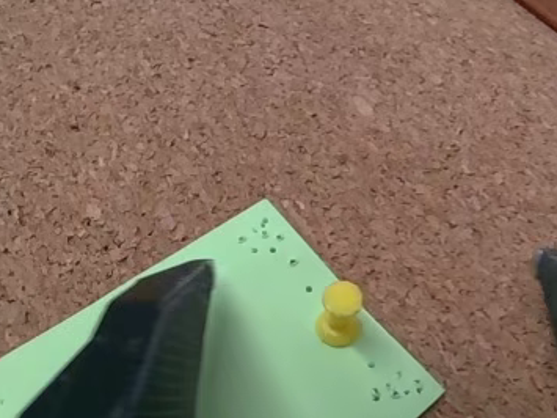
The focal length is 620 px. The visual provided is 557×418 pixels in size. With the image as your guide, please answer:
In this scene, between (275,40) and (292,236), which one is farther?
(275,40)

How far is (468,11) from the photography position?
16.5cm

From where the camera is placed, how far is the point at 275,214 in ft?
0.408

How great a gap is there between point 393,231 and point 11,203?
0.249 ft

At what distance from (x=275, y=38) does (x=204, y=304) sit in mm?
80

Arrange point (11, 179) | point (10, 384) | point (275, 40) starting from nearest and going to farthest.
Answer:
point (10, 384) → point (11, 179) → point (275, 40)

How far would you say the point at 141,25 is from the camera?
15.7 cm

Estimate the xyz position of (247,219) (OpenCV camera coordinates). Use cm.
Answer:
(-0.6, 0.2, 12.3)

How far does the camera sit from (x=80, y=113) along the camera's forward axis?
13.9 centimetres

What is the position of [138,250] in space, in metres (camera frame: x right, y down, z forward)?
(-0.026, 0.008, 0.119)

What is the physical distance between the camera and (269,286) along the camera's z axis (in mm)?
115

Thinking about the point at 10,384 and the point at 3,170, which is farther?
the point at 3,170

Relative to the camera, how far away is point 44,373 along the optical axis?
10.5 centimetres

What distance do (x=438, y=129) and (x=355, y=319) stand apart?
5.5 cm

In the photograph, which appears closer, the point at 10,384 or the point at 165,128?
the point at 10,384

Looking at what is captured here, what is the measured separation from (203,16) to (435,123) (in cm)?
6.5

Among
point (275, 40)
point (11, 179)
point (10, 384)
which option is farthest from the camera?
point (275, 40)

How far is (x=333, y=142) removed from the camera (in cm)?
13.7

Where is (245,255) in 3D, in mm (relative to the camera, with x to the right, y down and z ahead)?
(-6, 9, 119)

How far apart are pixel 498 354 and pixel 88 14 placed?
125 mm

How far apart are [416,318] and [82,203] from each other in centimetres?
6.9

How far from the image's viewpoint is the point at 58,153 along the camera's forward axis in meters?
0.133

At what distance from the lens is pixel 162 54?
0.151m
